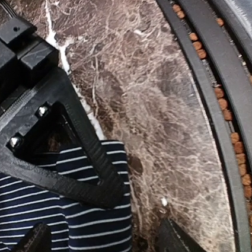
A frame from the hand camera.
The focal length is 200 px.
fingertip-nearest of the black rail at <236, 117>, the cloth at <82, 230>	the cloth
